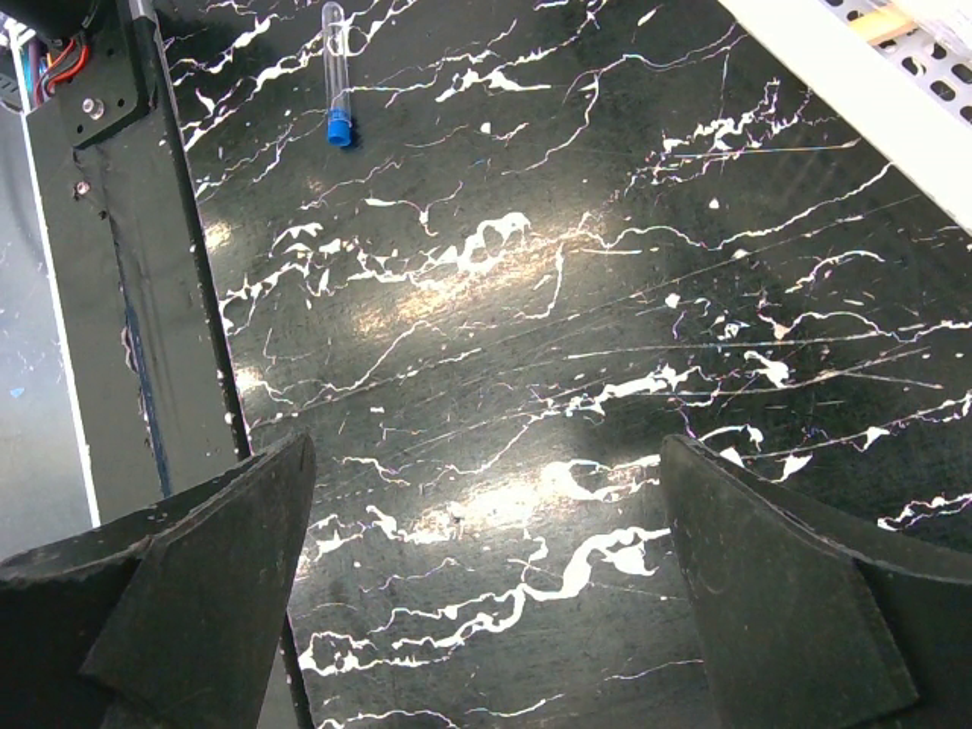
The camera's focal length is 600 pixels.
Measured from the fingertips, the blue cap seen at <339, 122> is 26 cm away.
